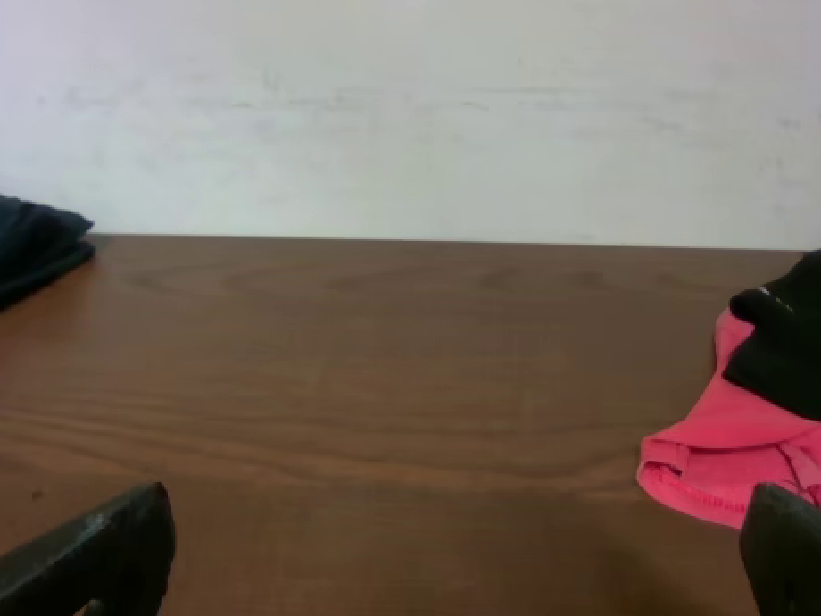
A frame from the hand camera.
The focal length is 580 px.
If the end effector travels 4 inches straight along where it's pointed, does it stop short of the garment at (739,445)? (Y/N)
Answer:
Y.
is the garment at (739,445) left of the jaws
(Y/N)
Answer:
N.
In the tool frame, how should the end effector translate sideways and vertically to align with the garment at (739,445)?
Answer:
Right 6.4 inches; down 5.2 inches.
